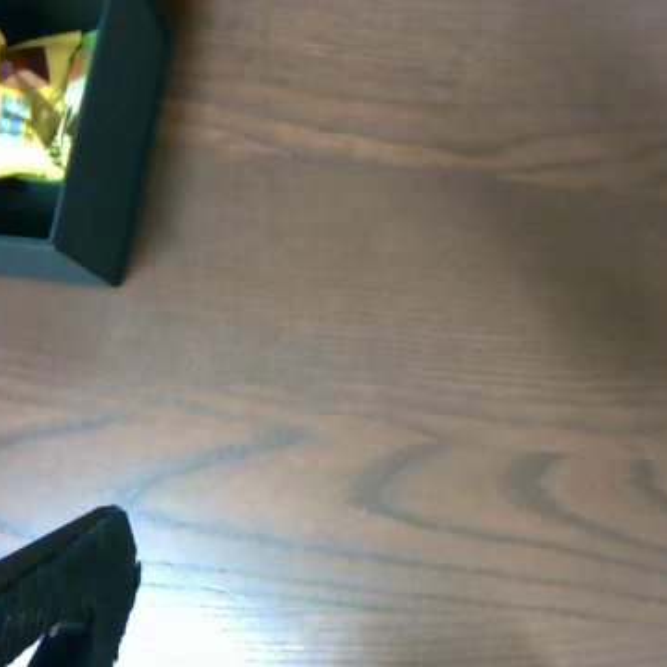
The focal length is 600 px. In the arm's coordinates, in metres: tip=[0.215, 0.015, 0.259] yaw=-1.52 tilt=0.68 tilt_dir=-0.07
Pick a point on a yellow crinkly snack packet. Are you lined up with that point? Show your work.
Yellow crinkly snack packet: pixel (21, 100)
Spot straight below the gripper: (375, 501)
Gap right in the picture: about -0.215 m
Gap up in the picture: about 0.227 m
Picture right, in the arm's axes = (cos(yaw), sin(yaw)) = (cos(-1.52), sin(-1.52)) = (0.051, -0.999)
Picture up, in the arm's axes = (-sin(yaw), cos(yaw)) = (0.999, 0.051)
Move = gap right * picture right + gap up * picture up = -0.215 * (0.051, -0.999) + 0.227 * (0.999, 0.051) = (0.216, 0.226) m
New position = tip + move = (0.215, 0.015) + (0.216, 0.226) = (0.431, 0.241) m
Distance to move = sqrt(0.216^2 + 0.226^2) = 0.313 m
Lined up (within 0.02 m)? 0.313 >= 0.02, so no
